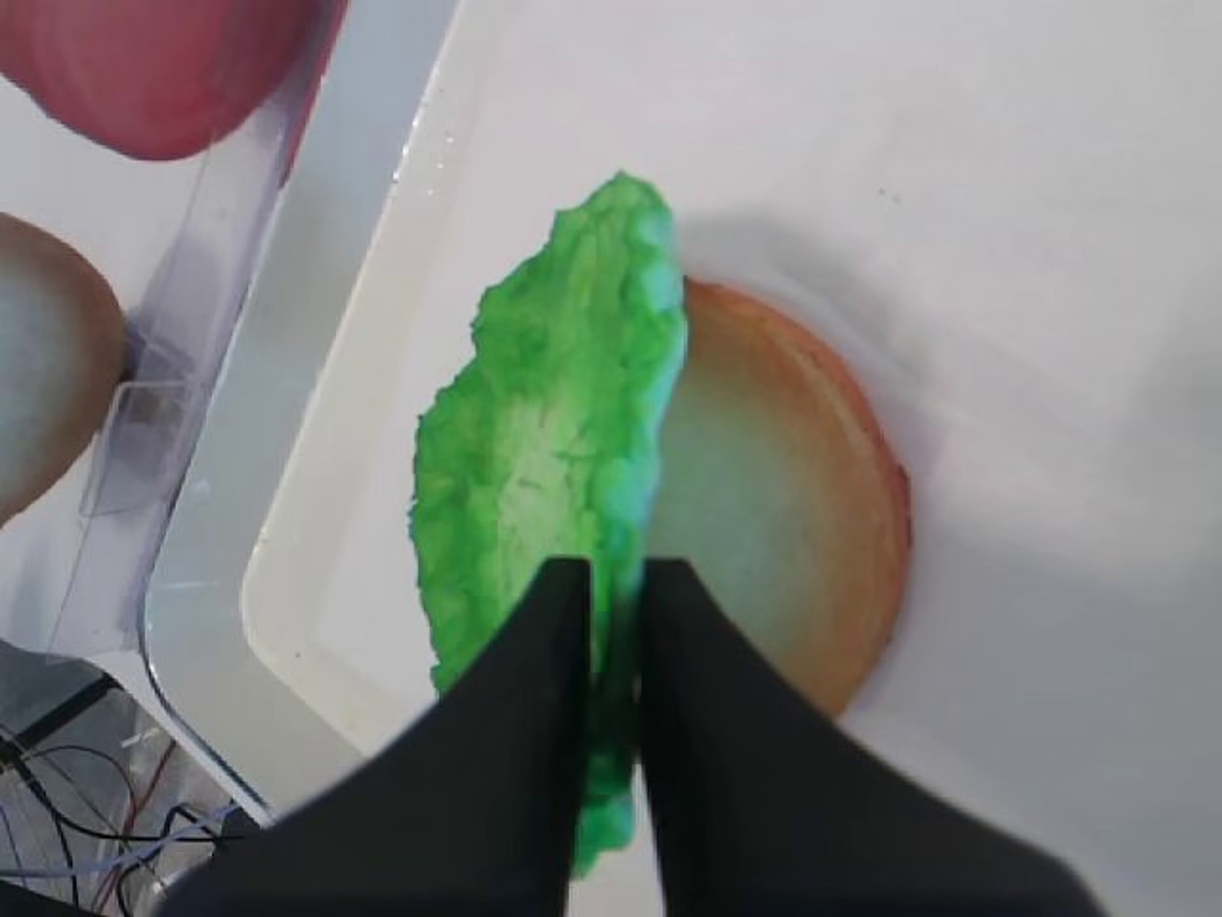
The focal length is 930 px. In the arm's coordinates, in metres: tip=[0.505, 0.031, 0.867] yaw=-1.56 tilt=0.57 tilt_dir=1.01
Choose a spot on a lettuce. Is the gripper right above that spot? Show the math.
Lettuce: at (545, 480)
Spot straight below the gripper: (612, 620)
Error right in the image ≈ -0.016 m
Error up in the image ≈ 0.016 m
Image right, in the arm's axes = (cos(yaw), sin(yaw)) = (cos(-1.56), sin(-1.56)) = (0.011, -1.000)
Image up, in the arm's axes = (-sin(yaw), cos(yaw)) = (1.000, 0.011)
Move = error right · image right + error up · image up = -0.016 · (0.011, -1.000) + 0.016 · (1.000, 0.011) = (0.016, 0.016) m
New position = tip + move = (0.505, 0.031) + (0.016, 0.016) = (0.521, 0.047) m
Length of the move = √(0.016² + 0.016²) = 0.023 m
Lined up (within 0.02 m)? 0.023 ≥ 0.02, so no
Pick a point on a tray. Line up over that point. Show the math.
Tray: at (308, 575)
Spot straight below the gripper: (612, 620)
Error right in the image ≈ -0.138 m
Error up in the image ≈ -0.027 m (measured in the arm's xy plane; from this camera angle, the point appears above the landing spot)
Image right, in the arm's axes = (cos(yaw), sin(yaw)) = (cos(-1.56), sin(-1.56)) = (0.011, -1.000)
Image up, in the arm's axes = (-sin(yaw), cos(yaw)) = (1.000, 0.011)
Move = error right · image right + error up · image up = -0.138 · (0.011, -1.000) + (-0.027) · (1.000, 0.011) = (-0.029, 0.138) m
New position = tip + move = (0.505, 0.031) + (-0.029, 0.138) = (0.476, 0.169) m
Length of the move = √((-0.029)² + 0.138²) = 0.141 m
Lined up to begin with (within 0.02 m)? 0.141 ≥ 0.02, so no
